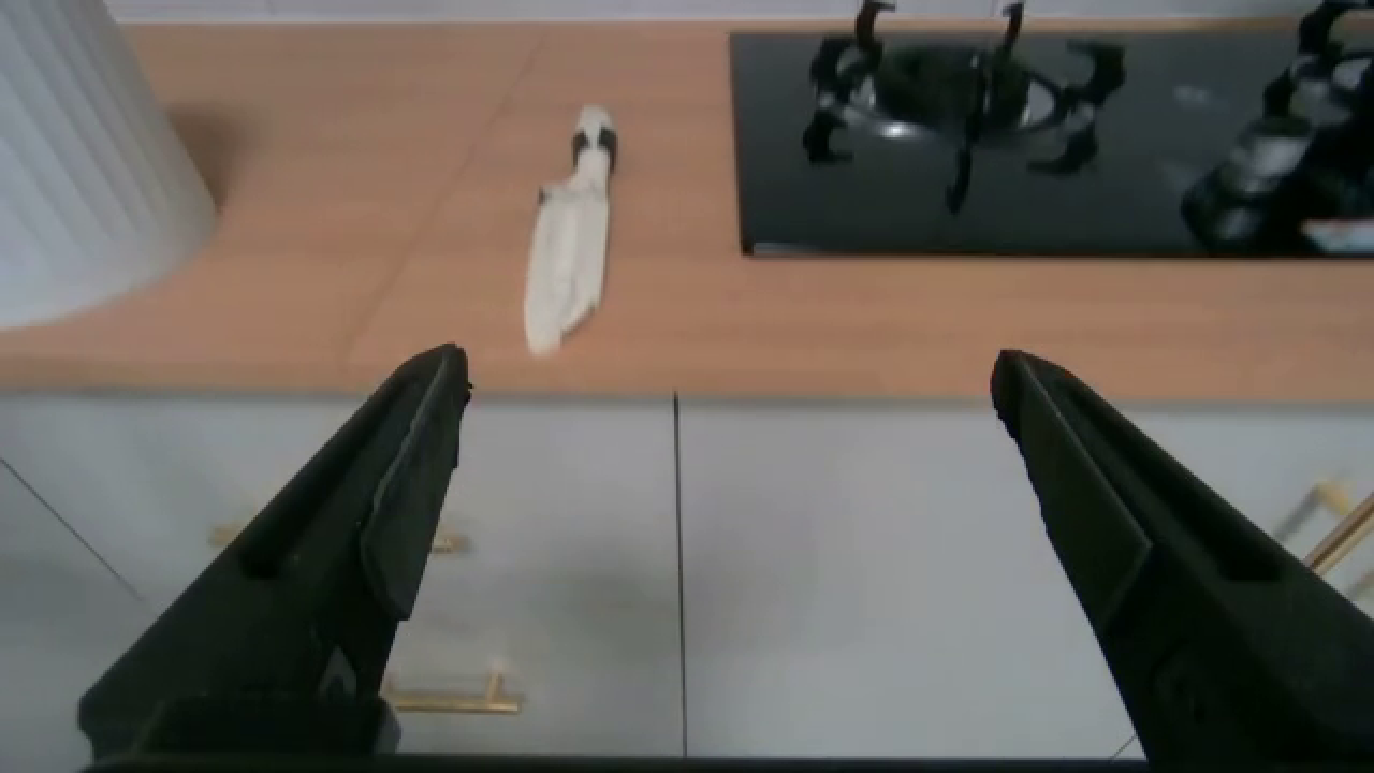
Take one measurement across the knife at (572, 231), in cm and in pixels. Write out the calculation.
Physical span ≈ 4.5 cm
Edges: (534, 227), (609, 235)
Span in pixels = √((609 - 534)² + (235 - 227)²) = 75 px
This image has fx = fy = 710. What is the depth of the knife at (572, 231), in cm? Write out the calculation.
Depth = focal length × physical span / span in pixels = 710 × 4.5 / 75 = 42.6 cm
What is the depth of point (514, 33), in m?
0.676
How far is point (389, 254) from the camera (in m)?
0.399
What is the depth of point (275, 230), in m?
0.418
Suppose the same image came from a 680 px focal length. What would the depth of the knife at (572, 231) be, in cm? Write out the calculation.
Depth = focal length × physical span / span in pixels = 680 × 4.5 / 75 = 40.8 cm
